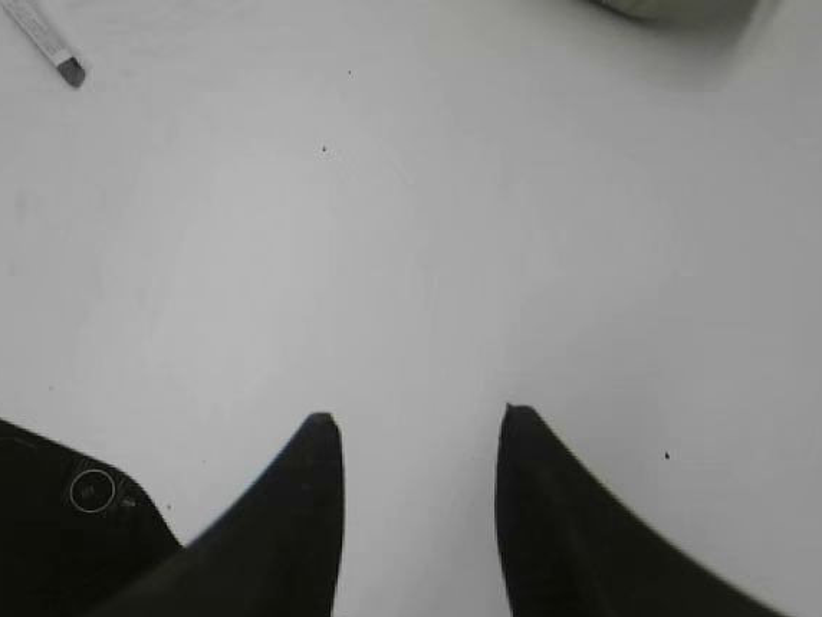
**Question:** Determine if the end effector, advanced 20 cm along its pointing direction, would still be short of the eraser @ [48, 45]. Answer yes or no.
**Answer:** Yes

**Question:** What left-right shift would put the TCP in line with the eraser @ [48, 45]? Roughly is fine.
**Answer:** Looks like 18 cm left.

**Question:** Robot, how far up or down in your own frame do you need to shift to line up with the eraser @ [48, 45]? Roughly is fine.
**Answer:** 5 cm up.

